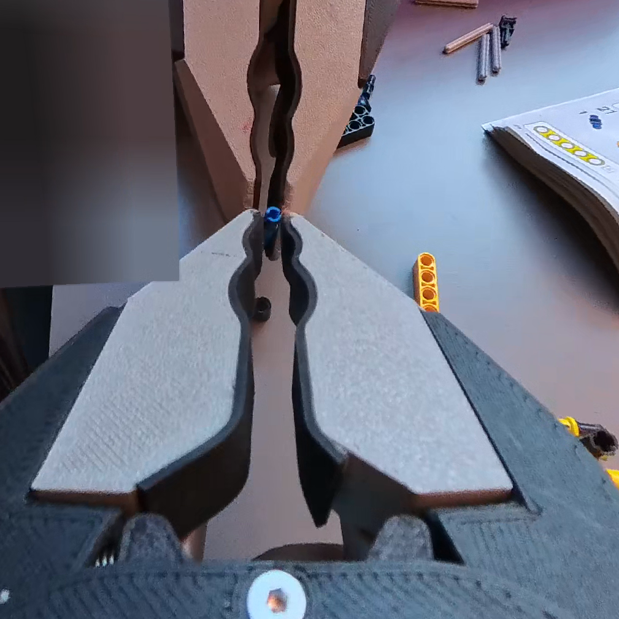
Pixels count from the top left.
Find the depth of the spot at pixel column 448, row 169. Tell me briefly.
Looks like 0.244 metres.
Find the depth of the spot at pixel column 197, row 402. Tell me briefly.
Looks like 0.077 metres.
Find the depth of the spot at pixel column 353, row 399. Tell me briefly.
Looks like 0.080 metres.
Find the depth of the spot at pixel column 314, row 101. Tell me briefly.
Looks like 0.157 metres.
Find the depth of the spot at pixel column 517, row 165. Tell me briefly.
Looks like 0.249 metres.
